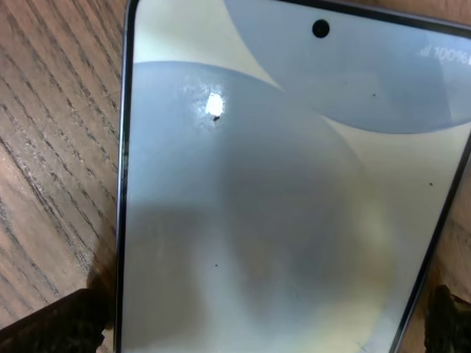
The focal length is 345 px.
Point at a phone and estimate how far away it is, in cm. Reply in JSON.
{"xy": [289, 187], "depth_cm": 8.1}
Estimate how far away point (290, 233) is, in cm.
8.5
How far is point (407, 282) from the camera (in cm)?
9.1
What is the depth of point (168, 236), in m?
0.085
